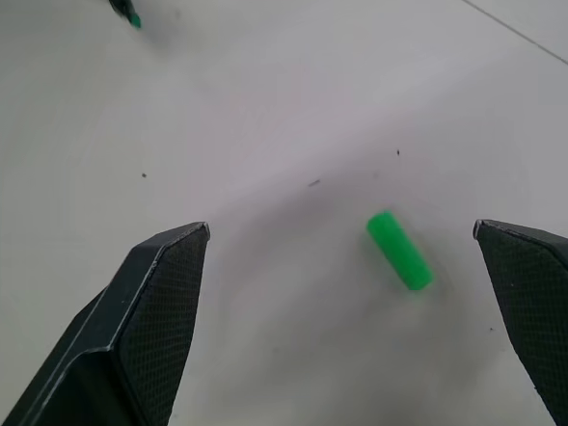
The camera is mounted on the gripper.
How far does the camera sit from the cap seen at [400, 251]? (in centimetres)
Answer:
Its depth is about 15.0 centimeters.
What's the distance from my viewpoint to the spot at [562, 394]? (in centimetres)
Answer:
Estimated at 6.8 centimeters.
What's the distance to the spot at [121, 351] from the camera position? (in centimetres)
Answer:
The depth is 5.8 centimeters.
